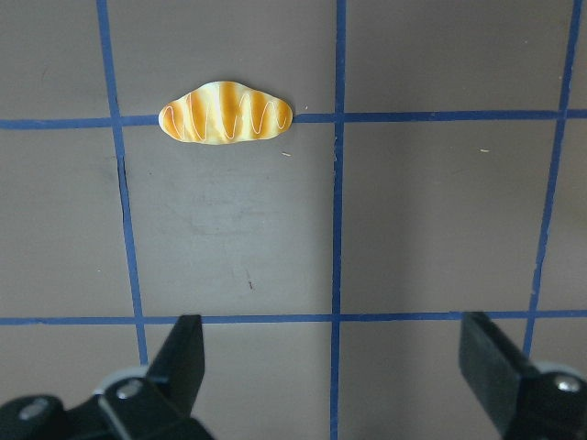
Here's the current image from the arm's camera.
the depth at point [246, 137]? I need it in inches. 17.3
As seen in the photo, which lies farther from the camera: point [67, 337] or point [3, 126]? point [67, 337]
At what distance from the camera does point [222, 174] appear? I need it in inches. 18.8
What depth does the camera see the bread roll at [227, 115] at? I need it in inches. 16.7
